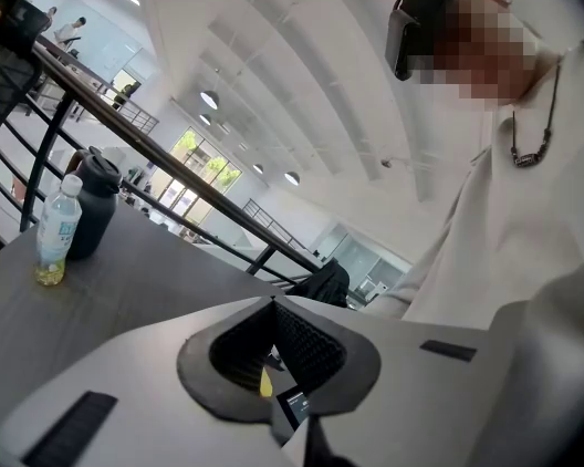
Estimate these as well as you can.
(1) Assess if the spot at pixel 355,101 is at a larger distance from the camera than the spot at pixel 175,149.
Solution: No.
(2) Find the distance between the spot at pixel 122,242 and the spot at pixel 329,143. Measure in m.
Solution: Roughly 4.81 m.
(3) Which object lies further away from the lens, the spot at pixel 389,95 or the spot at pixel 329,143?
Solution: The spot at pixel 329,143.
(4) What's the range from the camera to the spot at pixel 345,113 in m?
Solution: Roughly 2.88 m.
